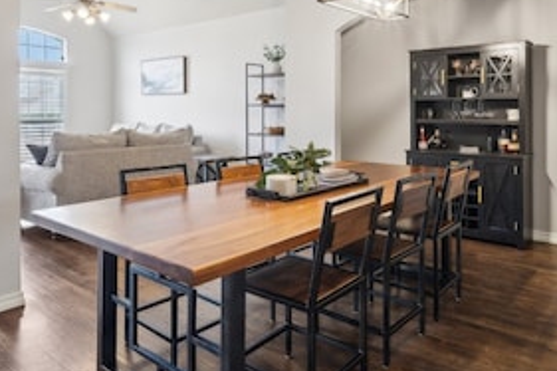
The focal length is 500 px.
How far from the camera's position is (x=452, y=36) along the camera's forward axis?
473 cm

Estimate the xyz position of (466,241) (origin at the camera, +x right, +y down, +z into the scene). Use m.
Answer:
(1.65, 0.44, 4.58)

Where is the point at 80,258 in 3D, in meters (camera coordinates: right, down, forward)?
(-1.57, 0.54, 4.03)

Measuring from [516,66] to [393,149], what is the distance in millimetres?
1569

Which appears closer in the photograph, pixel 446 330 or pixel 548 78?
pixel 446 330

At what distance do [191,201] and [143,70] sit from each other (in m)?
6.78

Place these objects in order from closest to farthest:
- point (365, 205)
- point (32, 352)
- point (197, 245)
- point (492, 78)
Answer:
point (197, 245) → point (365, 205) → point (32, 352) → point (492, 78)

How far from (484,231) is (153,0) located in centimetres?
591

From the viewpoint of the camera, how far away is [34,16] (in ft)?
26.0

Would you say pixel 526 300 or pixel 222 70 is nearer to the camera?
pixel 526 300

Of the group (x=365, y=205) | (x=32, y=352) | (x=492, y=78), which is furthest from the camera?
(x=492, y=78)

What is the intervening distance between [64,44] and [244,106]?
3.72 metres

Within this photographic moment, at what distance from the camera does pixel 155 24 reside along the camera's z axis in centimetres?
814

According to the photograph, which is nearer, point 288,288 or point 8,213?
point 288,288

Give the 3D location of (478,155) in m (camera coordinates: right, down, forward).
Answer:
(1.73, -0.30, 4.37)

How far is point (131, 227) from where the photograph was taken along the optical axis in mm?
1901

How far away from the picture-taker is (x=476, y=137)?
15.5 feet

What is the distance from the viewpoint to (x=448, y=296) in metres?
3.30

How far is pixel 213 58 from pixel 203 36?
0.43 metres

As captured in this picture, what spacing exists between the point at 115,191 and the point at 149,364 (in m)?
2.70

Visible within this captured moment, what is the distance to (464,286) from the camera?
3.48 meters

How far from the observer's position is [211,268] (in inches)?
57.2

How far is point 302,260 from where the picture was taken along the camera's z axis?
8.01ft
